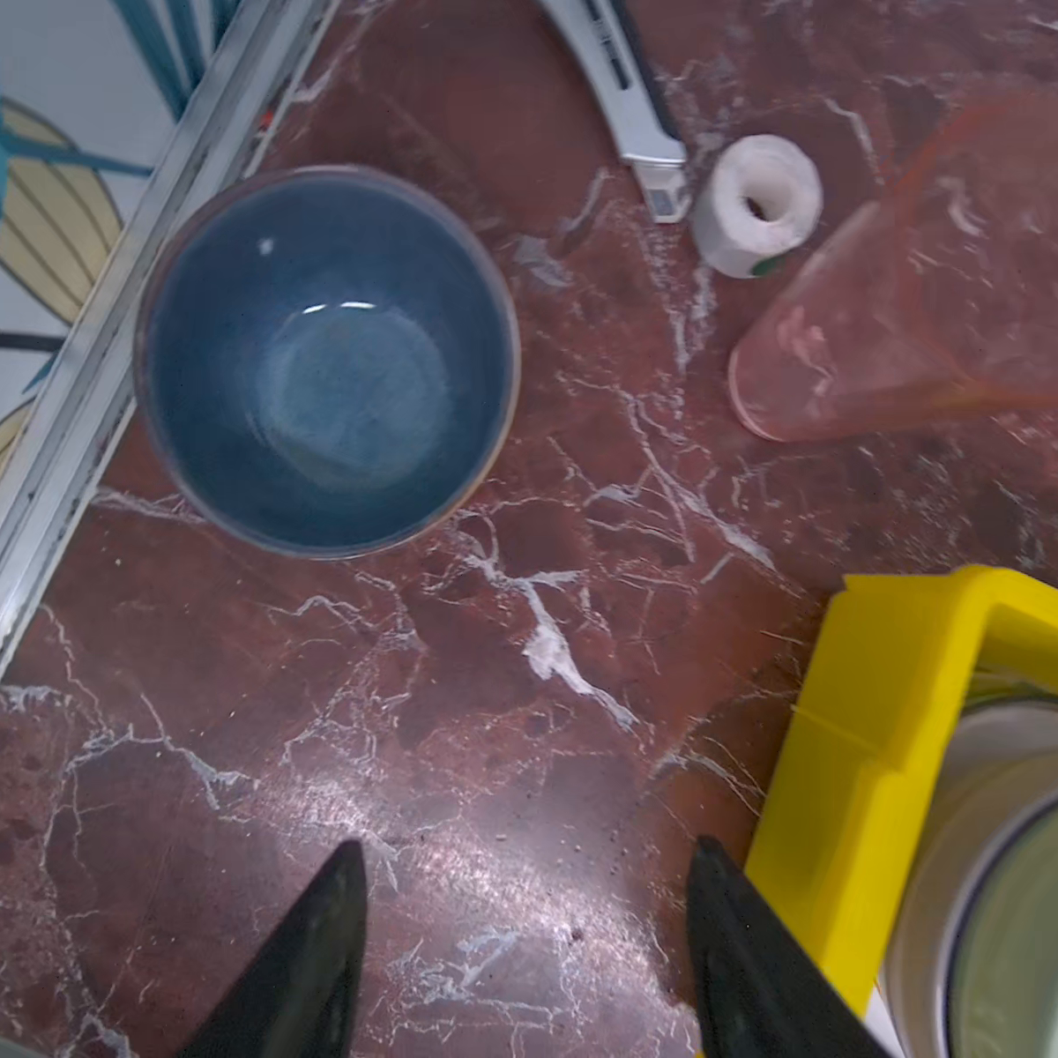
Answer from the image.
Query: What is the position of the small white tape roll in cm, measured from the camera along the axes x right, y forward, z up?
Result: (11.4, 29.2, 14.9)
